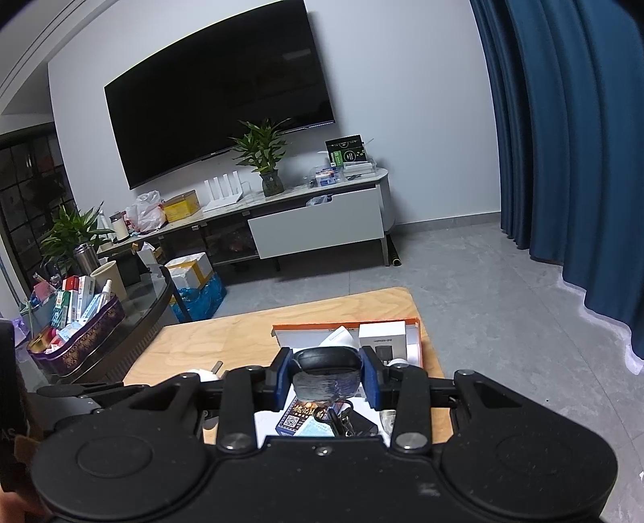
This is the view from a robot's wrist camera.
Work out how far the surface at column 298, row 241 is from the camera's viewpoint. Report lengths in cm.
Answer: Somewhere near 137.9 centimetres.
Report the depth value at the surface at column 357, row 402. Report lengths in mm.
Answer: Estimated at 359 millimetres.
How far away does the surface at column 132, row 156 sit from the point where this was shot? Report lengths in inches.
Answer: The camera is 60.9 inches from the surface at column 132, row 156.
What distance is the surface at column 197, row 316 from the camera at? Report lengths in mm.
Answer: That's 1329 millimetres.
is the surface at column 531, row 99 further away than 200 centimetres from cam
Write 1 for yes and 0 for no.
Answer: 0
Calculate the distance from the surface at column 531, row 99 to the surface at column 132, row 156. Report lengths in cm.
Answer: About 224.3 centimetres apart.
